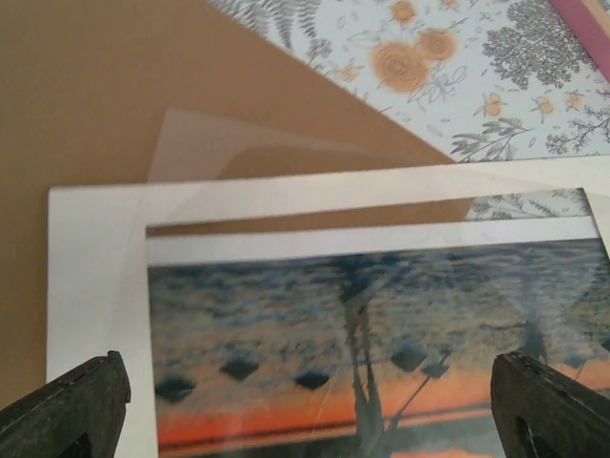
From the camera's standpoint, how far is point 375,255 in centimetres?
25.8

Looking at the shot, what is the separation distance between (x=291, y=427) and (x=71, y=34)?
28.6 centimetres

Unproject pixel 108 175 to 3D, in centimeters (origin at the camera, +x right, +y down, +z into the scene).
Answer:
(-11.9, -3.3, 24.7)

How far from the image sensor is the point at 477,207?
286mm

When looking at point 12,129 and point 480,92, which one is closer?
point 12,129

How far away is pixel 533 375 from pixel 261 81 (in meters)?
0.256

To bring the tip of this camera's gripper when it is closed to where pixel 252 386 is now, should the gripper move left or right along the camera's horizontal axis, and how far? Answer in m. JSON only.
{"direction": "left", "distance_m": 0.029}

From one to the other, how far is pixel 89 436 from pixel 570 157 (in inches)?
13.72

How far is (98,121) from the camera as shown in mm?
257

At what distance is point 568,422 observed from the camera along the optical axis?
68mm

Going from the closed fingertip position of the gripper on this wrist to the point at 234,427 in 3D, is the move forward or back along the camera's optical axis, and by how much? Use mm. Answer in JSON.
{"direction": "forward", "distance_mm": 120}

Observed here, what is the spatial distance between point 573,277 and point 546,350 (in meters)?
0.057

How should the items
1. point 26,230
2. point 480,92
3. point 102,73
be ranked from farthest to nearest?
point 480,92 > point 102,73 > point 26,230

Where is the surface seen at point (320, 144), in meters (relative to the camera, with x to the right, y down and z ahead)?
(0.010, -0.057, 0.277)

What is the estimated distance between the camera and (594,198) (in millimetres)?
302

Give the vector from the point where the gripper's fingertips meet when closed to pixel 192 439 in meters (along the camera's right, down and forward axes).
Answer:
(-0.059, 0.074, 0.115)

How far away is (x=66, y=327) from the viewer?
0.705ft

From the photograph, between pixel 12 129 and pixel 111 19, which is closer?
pixel 12 129

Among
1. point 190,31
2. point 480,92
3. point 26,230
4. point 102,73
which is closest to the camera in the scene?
point 26,230

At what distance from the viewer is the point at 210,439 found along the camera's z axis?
0.695 ft

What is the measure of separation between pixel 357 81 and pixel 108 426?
27.6 cm

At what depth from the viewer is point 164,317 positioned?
0.225m

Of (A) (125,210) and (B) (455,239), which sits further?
(B) (455,239)

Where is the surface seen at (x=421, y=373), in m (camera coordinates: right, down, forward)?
(0.068, 0.085, 0.242)

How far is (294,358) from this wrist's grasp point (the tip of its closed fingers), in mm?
142

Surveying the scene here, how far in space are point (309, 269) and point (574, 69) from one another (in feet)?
0.942

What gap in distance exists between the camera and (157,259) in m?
0.234
